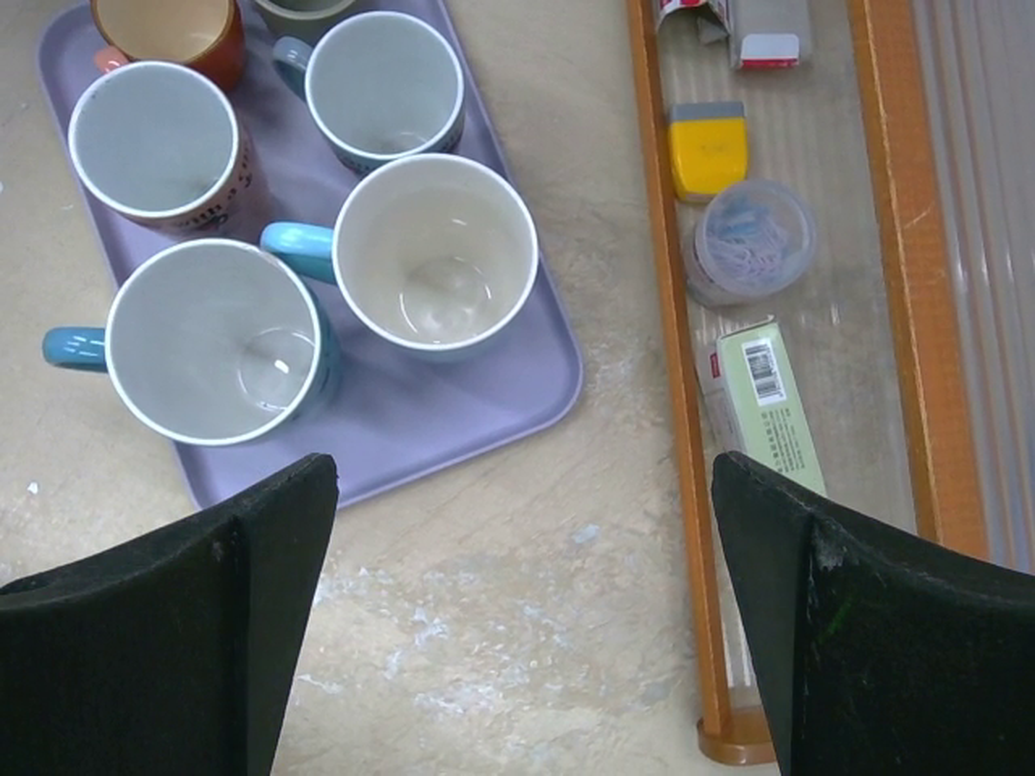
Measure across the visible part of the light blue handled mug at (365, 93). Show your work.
Physical span ≈ 6.9 cm
Edge pixels: (310, 111), (460, 64)
Span in the image = √((460 - 310)² + (111 - 64)²) = 157 px
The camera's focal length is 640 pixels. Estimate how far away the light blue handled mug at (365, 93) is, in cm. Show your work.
Depth = focal length · physical span / span in the image = 640 · 6.9 / 157 = 28.1 cm
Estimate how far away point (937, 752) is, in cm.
7.2
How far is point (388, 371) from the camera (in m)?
0.353
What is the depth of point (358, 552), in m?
0.347
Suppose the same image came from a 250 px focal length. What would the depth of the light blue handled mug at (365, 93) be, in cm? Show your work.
Depth = focal length · physical span / span in the image = 250 · 6.9 / 157 = 11.0 cm
